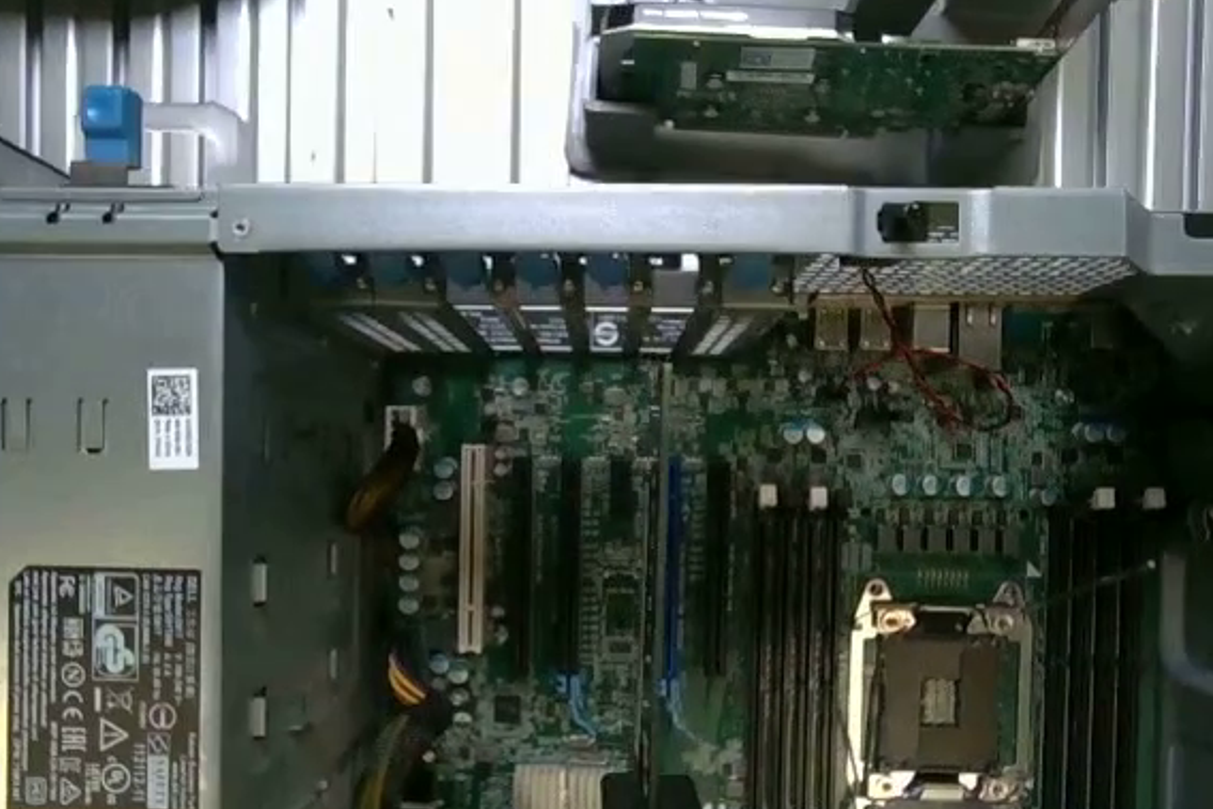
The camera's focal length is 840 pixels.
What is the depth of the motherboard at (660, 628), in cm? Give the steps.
Actual size ≈ 32.2 cm
Edge pixels: (396, 624), (1152, 637)
Size in pixels = √((1152 − 396)² + (637 − 624)²) = 756 px
Distance from the camera = focal length × actual size ÷ size in pixels = 840 × 32.2 ÷ 756 = 35.8 cm
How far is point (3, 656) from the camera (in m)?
0.214
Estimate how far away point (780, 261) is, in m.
0.246
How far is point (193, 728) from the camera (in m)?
0.214
